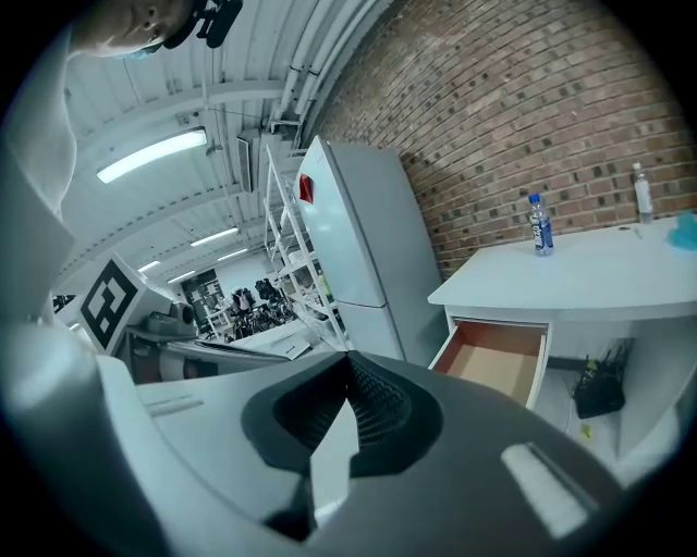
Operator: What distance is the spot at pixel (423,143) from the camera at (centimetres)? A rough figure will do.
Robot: 80cm
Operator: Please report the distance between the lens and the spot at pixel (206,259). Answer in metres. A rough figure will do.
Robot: 3.56m
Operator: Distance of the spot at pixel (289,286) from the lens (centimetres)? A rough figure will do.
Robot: 291cm
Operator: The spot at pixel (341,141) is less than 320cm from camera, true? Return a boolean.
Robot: true
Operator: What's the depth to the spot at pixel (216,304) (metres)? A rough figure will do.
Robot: 3.76m
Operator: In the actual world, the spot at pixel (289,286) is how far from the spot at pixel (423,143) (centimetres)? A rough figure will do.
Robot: 281cm
